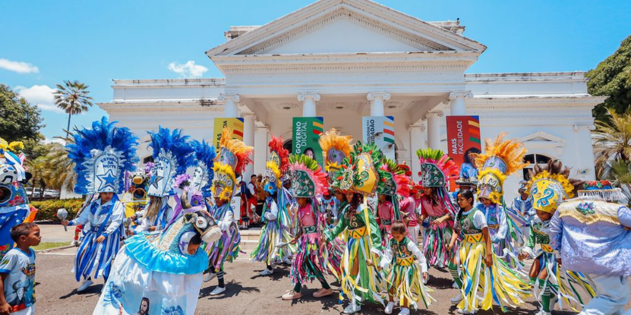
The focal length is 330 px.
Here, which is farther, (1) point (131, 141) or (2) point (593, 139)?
(2) point (593, 139)

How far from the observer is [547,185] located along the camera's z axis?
448 centimetres

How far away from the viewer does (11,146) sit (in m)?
5.03

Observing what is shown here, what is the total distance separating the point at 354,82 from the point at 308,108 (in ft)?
8.53

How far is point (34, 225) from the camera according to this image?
11.8 feet

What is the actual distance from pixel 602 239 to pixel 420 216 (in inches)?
169

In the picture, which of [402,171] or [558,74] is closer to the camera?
[402,171]

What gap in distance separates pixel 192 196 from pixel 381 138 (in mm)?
9965

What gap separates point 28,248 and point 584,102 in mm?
24047

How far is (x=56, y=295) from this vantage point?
5875mm

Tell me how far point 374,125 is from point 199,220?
12.5m

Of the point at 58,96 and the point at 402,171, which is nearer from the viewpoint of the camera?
the point at 402,171

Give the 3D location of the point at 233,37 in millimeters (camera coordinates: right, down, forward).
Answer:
(-5047, -7417, 20250)

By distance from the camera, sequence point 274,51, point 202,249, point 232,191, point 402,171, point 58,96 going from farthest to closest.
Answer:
point 58,96, point 274,51, point 232,191, point 402,171, point 202,249

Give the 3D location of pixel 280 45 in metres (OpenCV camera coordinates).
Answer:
(-1.81, -5.69, 16.70)

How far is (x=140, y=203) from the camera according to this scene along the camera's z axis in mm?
9727

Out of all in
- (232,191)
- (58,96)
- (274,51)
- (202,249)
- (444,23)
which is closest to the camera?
(202,249)

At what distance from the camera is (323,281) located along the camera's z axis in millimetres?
5387

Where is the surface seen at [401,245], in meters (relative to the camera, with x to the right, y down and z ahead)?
(1.24, 1.27, 4.70)

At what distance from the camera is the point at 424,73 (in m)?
15.9

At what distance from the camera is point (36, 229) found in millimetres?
3553

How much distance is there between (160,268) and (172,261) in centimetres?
10

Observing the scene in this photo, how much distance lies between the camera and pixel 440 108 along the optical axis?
17844 millimetres
